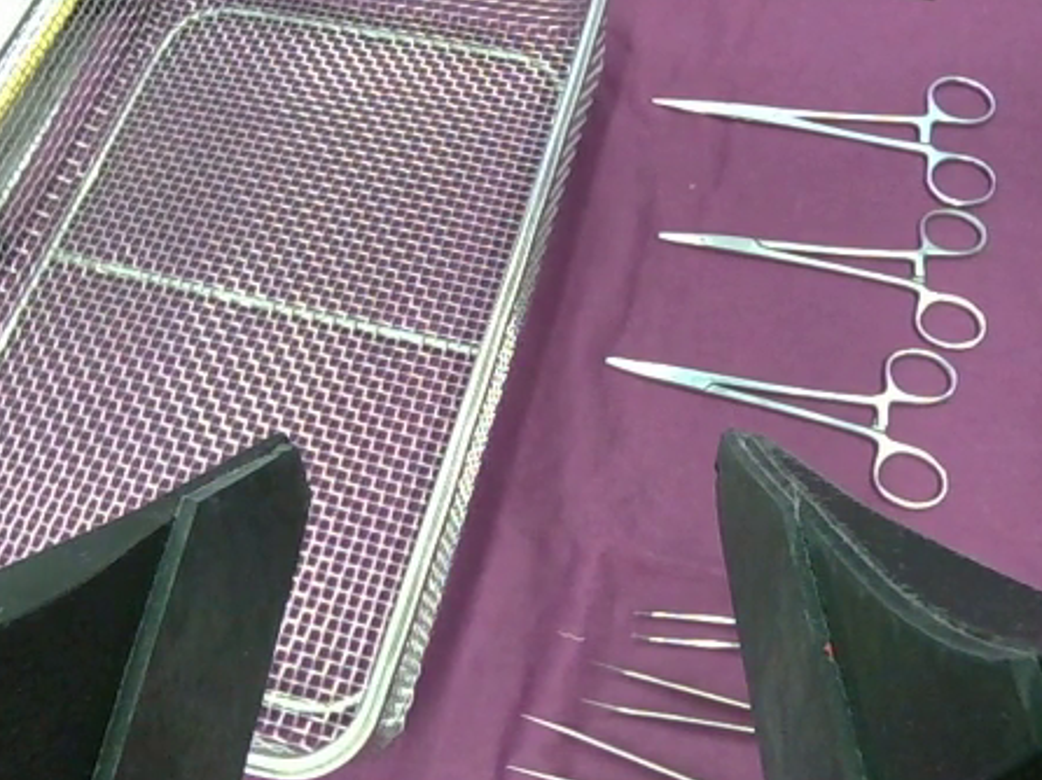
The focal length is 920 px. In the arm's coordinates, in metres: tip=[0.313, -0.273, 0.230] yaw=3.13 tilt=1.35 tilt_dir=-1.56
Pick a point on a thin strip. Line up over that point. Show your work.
Thin strip: pixel (547, 725)
Going straight down, the gripper lands at: (573, 652)
Offset right in the image ≈ -0.010 m
Offset up in the image ≈ -0.025 m
Image right, in the arm's axes = (cos(yaw), sin(yaw)) = (cos(3.13), sin(3.13)) = (-1.000, 0.012)
Image up, in the arm's axes = (-sin(yaw), cos(yaw)) = (-0.012, -1.000)
Move = offset right × image right + offset up × image up = -0.010 × (-1.000, 0.012) + (-0.025) × (-0.012, -1.000) = (0.010, 0.025) m
New position = tip + move = (0.313, -0.273) + (0.010, 0.025) = (0.323, -0.248) m
Distance to move = √(0.010² + 0.025²) = 0.027 m
Already lined up (within 0.02 m)? 0.027 ≥ 0.02, so no
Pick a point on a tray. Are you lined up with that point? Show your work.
Tray: pixel (241, 199)
Going straight down, the gripper lands at: (573, 652)
Offset right in the image ≈ -0.149 m
Offset up in the image ≈ 0.199 m
Image right, in the arm's axes = (cos(yaw), sin(yaw)) = (cos(3.13), sin(3.13)) = (-1.000, 0.012)
Image up, in the arm's axes = (-sin(yaw), cos(yaw)) = (-0.012, -1.000)
Move = offset right × image right + offset up × image up = -0.149 × (-1.000, 0.012) + 0.199 × (-0.012, -1.000) = (0.147, -0.201) m
New position = tip + move = (0.313, -0.273) + (0.147, -0.201) = (0.460, -0.474) m
Distance to move = √(0.147² + (-0.201)²) = 0.249 m
Lined up (within 0.02 m)? 0.249 ≥ 0.02, so no
